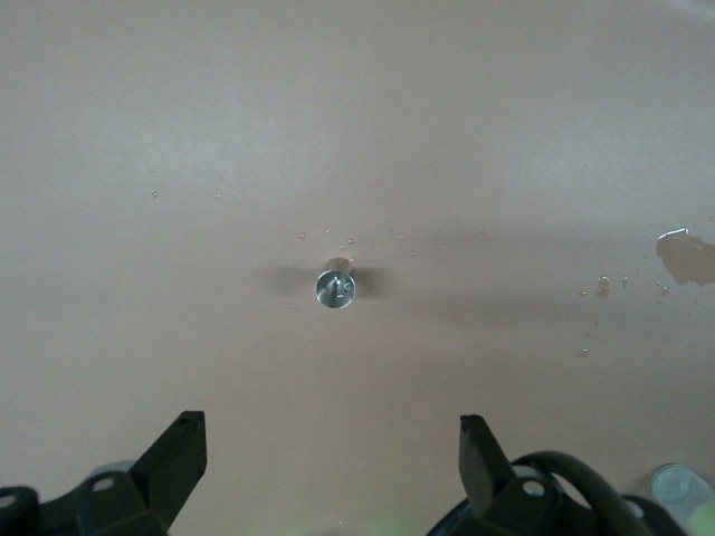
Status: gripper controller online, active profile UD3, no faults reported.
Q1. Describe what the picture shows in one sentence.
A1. A small shiny metal cup-like object sits on a pale, glossy surface dotted with drops of liquid, with two black gripper fingers at the bottom edge.

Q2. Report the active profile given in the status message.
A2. UD3

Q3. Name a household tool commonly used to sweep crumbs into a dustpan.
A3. A hand brush

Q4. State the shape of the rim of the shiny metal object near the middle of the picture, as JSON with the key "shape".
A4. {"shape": "circle"}

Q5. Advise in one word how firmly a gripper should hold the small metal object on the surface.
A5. Gently

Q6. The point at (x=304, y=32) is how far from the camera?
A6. around 57.0 centimetres

